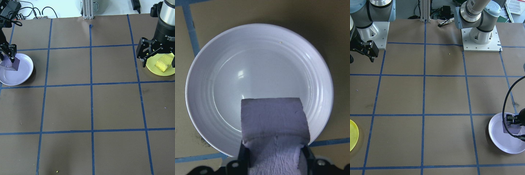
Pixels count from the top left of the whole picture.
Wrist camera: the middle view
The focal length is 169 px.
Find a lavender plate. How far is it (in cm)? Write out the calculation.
Position in the image: (251, 61)
Opposite edges: (185, 99), (330, 75)
Size in pixels = sqrt((330 - 185)^2 + (99 - 75)^2) = 147 px
Actual size ≈ 19.5 cm
Distance = focal length * actual size / size in pixels = 169 * 19.5 / 147 = 22.4 cm
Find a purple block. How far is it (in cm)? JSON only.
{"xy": [273, 121], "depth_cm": 14.5}
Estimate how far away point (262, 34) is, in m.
0.213
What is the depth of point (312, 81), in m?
0.239
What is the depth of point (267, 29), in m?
0.206
